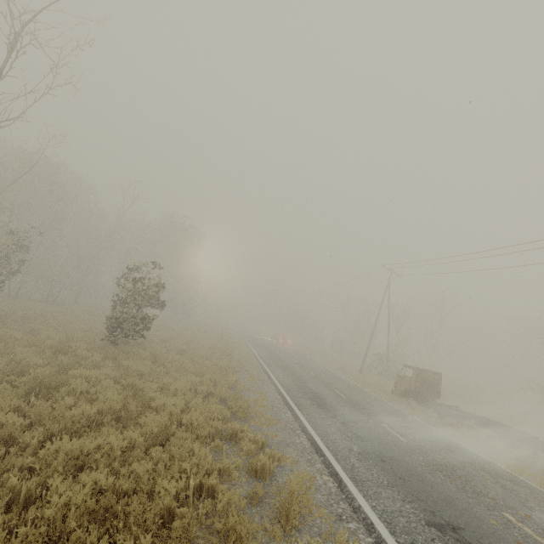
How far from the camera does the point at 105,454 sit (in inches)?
206

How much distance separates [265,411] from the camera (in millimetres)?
10305

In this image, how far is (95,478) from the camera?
446cm

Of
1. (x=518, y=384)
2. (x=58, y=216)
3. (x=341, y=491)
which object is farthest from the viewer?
(x=518, y=384)

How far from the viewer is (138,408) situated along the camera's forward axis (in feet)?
24.0

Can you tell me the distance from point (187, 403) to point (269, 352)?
62.2 feet

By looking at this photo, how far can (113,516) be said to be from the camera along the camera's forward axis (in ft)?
12.8

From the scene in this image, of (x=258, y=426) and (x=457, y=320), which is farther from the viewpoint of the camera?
(x=457, y=320)

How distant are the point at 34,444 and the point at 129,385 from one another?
13.2 feet

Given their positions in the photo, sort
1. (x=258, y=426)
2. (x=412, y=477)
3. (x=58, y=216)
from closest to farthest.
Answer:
1. (x=412, y=477)
2. (x=258, y=426)
3. (x=58, y=216)

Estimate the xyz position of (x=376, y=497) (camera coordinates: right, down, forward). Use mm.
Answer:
(2261, 4900, 5906)

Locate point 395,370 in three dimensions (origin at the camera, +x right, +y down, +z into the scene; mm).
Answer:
(12987, 10309, 28562)

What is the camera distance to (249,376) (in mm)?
15398

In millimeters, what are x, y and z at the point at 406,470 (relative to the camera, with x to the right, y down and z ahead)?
(3676, 5416, 7422)

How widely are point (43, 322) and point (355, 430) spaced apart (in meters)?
17.3

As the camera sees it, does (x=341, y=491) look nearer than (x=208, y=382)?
Yes

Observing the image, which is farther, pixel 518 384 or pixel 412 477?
pixel 518 384

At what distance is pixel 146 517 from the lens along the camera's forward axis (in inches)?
168

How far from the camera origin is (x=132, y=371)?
9.80 m

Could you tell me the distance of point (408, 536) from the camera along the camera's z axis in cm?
489
